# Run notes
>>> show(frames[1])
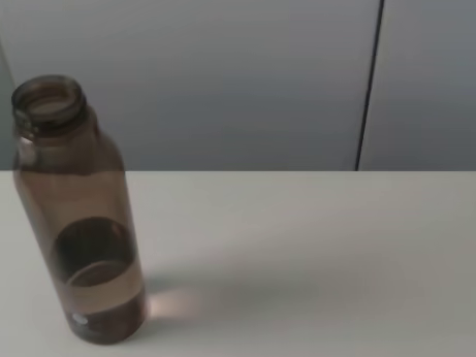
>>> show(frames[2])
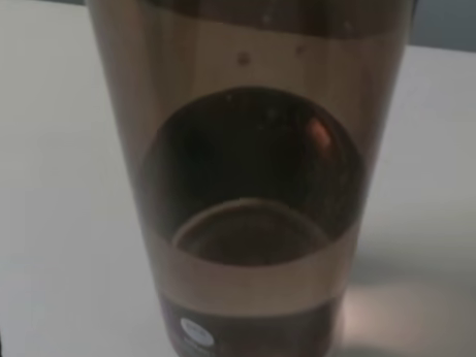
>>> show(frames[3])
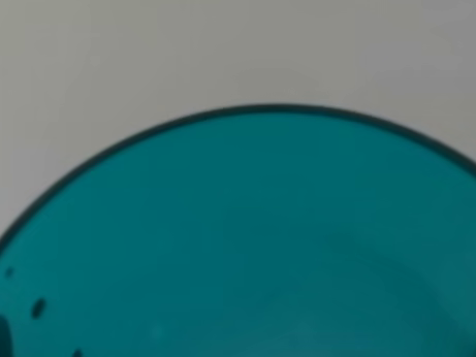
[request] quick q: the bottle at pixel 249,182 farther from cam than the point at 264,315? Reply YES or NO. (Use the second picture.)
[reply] NO
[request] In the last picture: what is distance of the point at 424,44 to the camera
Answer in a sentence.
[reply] The estimated depth of the point at 424,44 from the camera is 26.2 cm.
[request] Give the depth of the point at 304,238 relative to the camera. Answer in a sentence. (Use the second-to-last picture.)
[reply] Seen from the camera, the point at 304,238 lies at a depth of 16.6 cm.
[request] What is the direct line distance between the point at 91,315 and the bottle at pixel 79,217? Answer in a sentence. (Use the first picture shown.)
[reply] In the real scene, the point at 91,315 and the bottle at pixel 79,217 are separated by 10.2 cm, point to point.
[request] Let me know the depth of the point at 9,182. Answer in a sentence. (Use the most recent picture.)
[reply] The point at 9,182 lies at roughly 23.1 cm from the camera.
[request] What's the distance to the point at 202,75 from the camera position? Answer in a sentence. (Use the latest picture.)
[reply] The photo places the point at 202,75 at a depth of 26.1 cm.
